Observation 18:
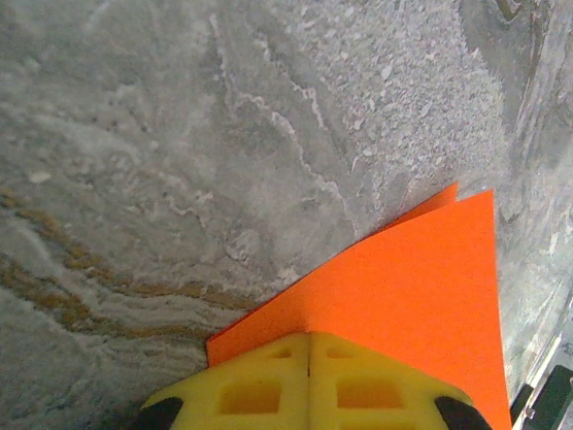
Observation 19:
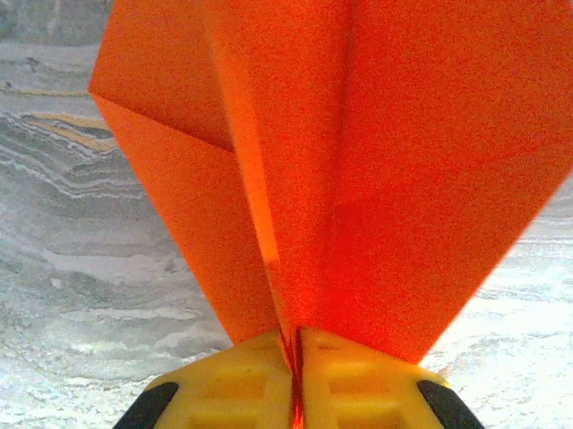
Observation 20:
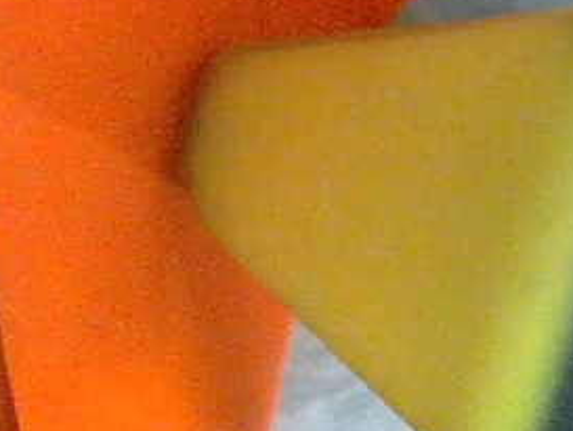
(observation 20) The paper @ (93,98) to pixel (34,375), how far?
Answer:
Around 26 millimeters.
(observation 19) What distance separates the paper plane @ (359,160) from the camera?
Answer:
82 millimeters from the camera.
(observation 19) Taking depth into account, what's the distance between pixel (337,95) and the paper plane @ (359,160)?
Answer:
I'd say 16 millimeters.
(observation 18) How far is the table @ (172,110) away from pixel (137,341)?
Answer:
Just about 35 millimeters.
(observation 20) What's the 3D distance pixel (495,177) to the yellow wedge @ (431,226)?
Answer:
6 millimeters or so.
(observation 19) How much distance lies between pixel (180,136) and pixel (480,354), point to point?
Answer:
About 113 millimeters.
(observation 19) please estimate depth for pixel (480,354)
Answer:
I'd say 114 millimeters.
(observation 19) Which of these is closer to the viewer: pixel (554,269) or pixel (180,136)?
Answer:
Looks like pixel (180,136).
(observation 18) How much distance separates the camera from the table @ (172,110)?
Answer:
I'd estimate 54 millimeters.
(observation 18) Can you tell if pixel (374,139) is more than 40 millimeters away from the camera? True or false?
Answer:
True
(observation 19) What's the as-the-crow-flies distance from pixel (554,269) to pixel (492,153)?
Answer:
The distance is about 51 millimeters.
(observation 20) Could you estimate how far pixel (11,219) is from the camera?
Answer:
69 millimeters, roughly.
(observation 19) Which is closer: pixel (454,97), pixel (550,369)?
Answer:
Pixel (454,97) is closest.
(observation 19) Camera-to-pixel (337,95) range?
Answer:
Looks like 76 millimeters.
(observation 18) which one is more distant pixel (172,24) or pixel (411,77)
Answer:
Looks like pixel (411,77).
